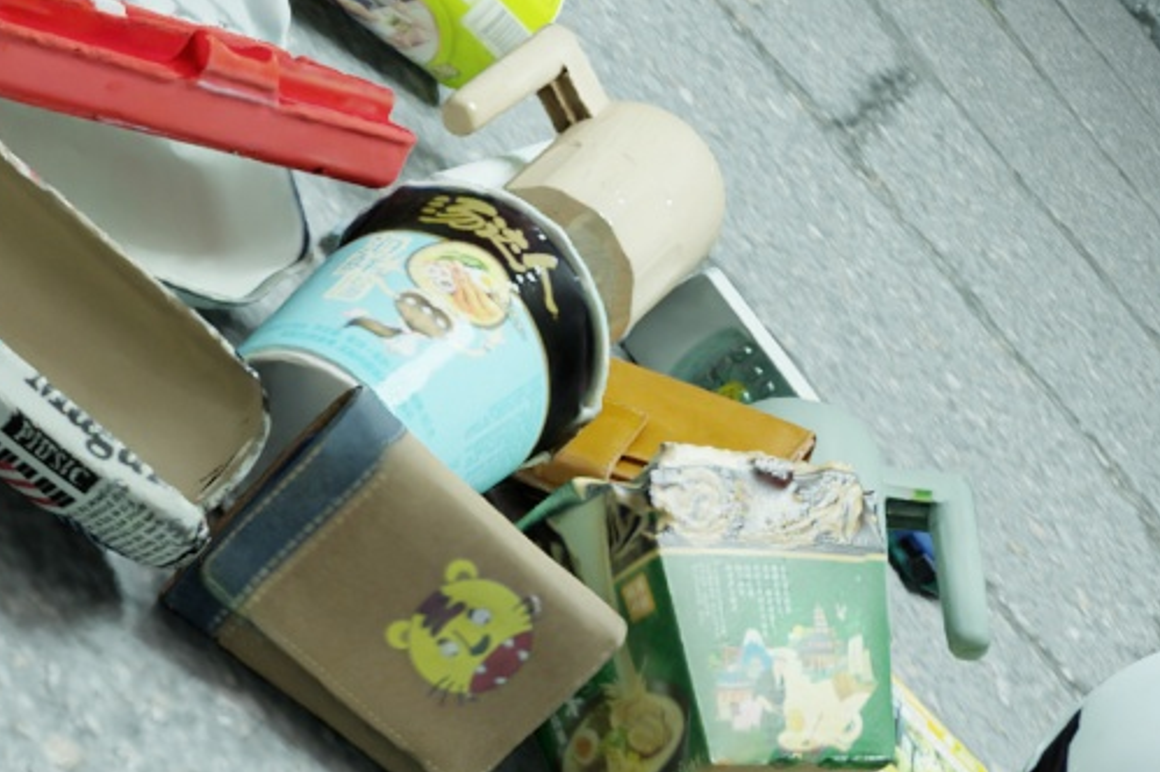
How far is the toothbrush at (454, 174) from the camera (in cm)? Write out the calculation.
Opposite edges: (325, 244), (549, 140)
Real span parallel to the image plane ≈ 10.6 cm
Apparent span = sqrt((549 - 325)^2 + (244 - 140)^2) = 247 px
Focal length ≈ 2130 px
Depth = focal length * real span / apparent span = 2130 * 10.6 / 247 = 91.4 cm
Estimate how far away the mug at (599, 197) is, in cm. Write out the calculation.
Opposite edges: (510, 53), (690, 276)
Real span parallel to the image plane ≈ 12.0 cm
Apparent span = sqrt((690 - 510)^2 + (276 - 53)^2) = 287 px
Depth = focal length * real span / apparent span = 2130 * 12.0 / 287 = 89.1 cm
